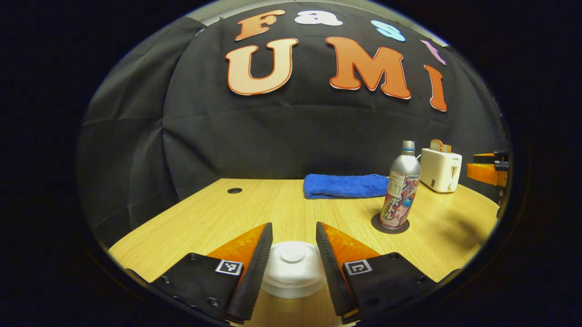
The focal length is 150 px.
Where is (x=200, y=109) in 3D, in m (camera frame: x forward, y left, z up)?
(0.519, 0.409, 0.288)

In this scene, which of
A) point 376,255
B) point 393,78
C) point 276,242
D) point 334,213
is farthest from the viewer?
point 393,78

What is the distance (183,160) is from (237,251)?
67.0cm

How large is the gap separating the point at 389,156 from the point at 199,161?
875 mm

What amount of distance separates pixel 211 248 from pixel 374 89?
75.5 centimetres

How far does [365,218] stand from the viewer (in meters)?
0.298

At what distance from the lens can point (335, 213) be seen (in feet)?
1.114

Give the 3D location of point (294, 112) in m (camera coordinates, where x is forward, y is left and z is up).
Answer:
(0.519, -0.013, 0.229)

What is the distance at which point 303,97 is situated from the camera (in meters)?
0.494

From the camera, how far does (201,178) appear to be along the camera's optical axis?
610 mm

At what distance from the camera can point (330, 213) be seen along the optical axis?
1.125ft

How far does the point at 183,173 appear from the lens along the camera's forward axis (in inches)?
22.27

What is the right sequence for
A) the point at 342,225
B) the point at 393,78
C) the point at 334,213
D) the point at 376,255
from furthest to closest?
the point at 393,78 > the point at 334,213 > the point at 342,225 > the point at 376,255

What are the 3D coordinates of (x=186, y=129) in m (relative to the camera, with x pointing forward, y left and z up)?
(0.521, 0.482, 0.189)

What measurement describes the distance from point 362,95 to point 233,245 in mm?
623

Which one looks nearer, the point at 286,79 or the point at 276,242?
the point at 276,242

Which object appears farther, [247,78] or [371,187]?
[247,78]

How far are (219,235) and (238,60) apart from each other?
2.403 ft

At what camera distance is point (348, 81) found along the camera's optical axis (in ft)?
1.455

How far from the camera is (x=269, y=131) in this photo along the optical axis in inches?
21.79

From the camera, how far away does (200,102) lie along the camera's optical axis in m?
0.509

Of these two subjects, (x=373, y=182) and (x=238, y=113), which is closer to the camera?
(x=373, y=182)

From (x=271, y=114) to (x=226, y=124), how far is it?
0.650 ft
